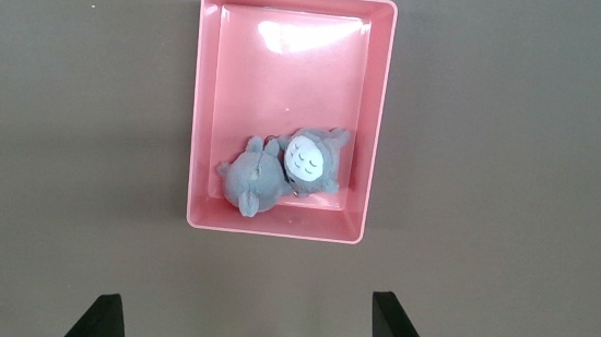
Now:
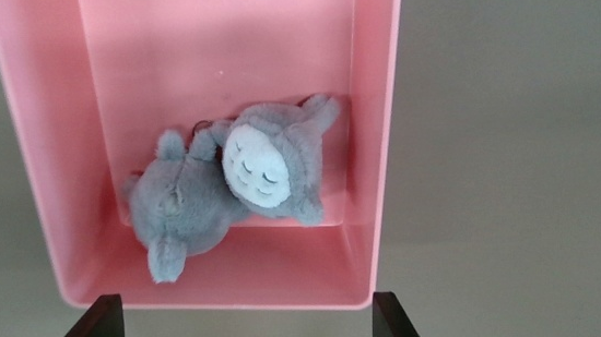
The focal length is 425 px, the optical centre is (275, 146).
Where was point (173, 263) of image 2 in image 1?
[254, 205]
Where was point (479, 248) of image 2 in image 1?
[425, 234]
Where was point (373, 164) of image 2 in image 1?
[367, 161]
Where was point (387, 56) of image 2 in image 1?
[379, 104]
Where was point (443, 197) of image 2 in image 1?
[404, 198]
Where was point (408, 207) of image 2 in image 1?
[384, 202]
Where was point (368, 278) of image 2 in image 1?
[360, 226]
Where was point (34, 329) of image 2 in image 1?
[128, 268]
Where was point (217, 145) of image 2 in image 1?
[281, 148]
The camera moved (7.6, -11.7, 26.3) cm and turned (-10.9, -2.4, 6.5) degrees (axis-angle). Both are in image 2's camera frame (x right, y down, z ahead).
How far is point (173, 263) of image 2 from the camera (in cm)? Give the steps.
Same point in image 1: (254, 205)
Lens distortion: small
With the camera's turn undone = (254, 205) rotated by (10.9, 2.4, -6.5) degrees = (274, 125)
Disparity in y = 125 - 263 = -138 px
Pixels from centre = 125 - 146 = -21 px
Depth = (focal length * move down - pixels from centre * move ahead) / disparity = (425 * (-11.7) - (-21) * 26.3) / (-138) = (-4972.5 - (-552.3)) / (-138) = -4420.2 / (-138) = 32.0 cm
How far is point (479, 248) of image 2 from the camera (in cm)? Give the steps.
Same point in image 1: (425, 234)
Lens distortion: small
With the camera's turn undone = (425, 234) rotated by (10.9, 2.4, -6.5) degrees = (447, 134)
Disparity in y = 134 - 248 = -114 px
Pixels from centre = 134 - 146 = -12 px
Depth = (focal length * move down - pixels from centre * move ahead) / disparity = (425 * (-11.7) - (-12) * 26.3) / (-114) = (-4972.5 - (-315.6)) / (-114) = -4656.9 / (-114) = 40.8 cm
